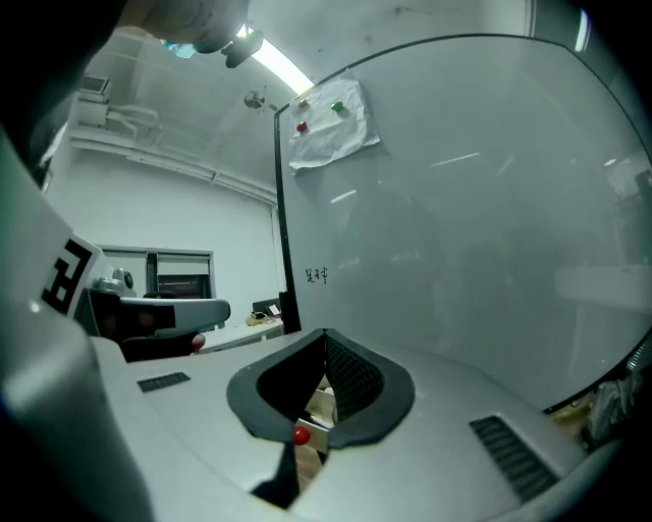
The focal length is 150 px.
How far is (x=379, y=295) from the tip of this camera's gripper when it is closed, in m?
0.142

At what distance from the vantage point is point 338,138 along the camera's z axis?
263 mm

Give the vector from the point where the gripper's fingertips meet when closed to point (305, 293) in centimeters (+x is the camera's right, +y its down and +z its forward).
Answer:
(-3.4, 1.6, 18.2)

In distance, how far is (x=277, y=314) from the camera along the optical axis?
7.044 ft

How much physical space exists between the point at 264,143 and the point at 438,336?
3.243 m

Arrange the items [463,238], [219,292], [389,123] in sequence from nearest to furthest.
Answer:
[463,238] → [389,123] → [219,292]

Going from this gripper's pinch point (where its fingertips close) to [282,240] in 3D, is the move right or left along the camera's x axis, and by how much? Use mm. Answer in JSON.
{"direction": "left", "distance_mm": 88}

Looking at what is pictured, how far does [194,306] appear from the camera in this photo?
0.106 m

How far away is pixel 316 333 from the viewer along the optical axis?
99mm

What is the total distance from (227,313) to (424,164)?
12.62 inches

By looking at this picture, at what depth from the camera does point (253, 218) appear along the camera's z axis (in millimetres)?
2559

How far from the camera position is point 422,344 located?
0.182 metres

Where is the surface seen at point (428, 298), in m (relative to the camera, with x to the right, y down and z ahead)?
(0.139, 0.056, 0.184)

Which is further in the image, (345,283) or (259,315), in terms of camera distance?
(259,315)

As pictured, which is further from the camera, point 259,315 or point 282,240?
point 259,315

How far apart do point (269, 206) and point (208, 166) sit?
1.365 metres

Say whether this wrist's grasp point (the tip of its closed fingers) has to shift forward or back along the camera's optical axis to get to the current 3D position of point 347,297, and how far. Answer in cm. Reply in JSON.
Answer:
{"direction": "forward", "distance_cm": 13.8}

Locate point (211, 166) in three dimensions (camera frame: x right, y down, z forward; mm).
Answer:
(-1656, -1299, 1715)

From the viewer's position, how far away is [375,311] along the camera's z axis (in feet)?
0.725

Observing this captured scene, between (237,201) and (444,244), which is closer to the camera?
(444,244)

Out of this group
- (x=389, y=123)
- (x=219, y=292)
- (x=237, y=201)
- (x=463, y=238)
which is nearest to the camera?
(x=463, y=238)

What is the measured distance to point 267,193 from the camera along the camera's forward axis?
2.659 m

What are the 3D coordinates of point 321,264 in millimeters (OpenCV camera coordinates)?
(-9, 13, 273)

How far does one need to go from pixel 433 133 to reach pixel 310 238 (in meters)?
0.284

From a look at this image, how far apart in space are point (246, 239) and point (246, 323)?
1.338m

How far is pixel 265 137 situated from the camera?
2150 mm

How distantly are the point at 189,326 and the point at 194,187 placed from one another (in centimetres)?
280.8
